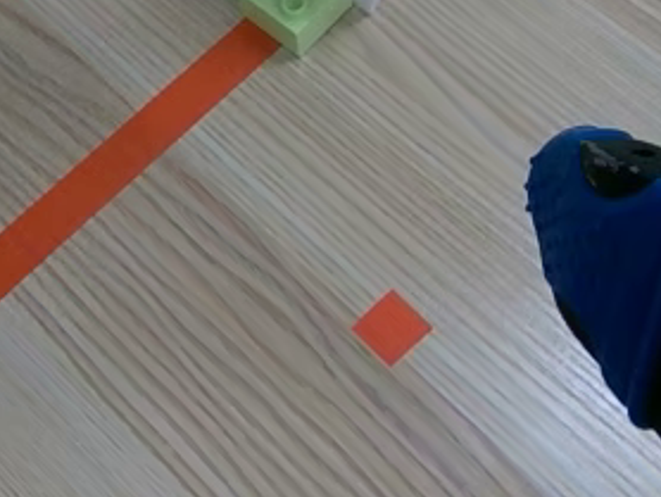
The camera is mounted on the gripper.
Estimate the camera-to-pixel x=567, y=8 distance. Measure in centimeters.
36.4 cm
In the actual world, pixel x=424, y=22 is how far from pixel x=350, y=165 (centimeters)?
6.8 cm
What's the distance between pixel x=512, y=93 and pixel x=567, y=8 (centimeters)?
4.5 cm
